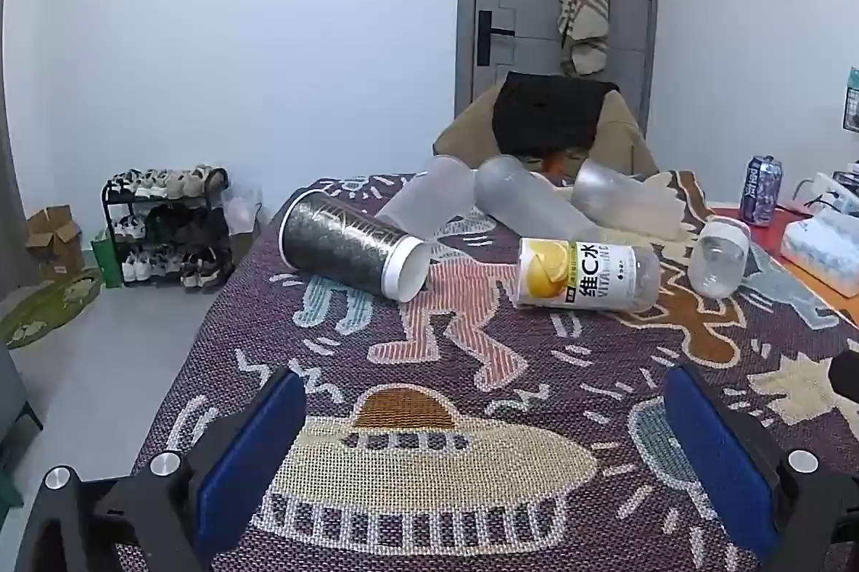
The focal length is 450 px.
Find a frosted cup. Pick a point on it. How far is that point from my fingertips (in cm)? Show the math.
Where the fingertips would meet: pixel (481, 361), depth ≈ 13.1 cm
Frosted cup: pixel (440, 194), depth ≈ 56.9 cm
Ahead = object depth - fingertip depth = 56.9 - 13.1 = 43.8 cm
Right of the fingertips ≈ -5.3 cm
Down from the fingertips ≈ -10.0 cm
Straight-line distance = √(ahead² + right² + down²) = √(43.8² + (-5.3)² + (-10.0)²) = 45.2 cm
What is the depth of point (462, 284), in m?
0.453
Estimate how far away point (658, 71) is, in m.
1.822
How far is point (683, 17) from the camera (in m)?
1.545
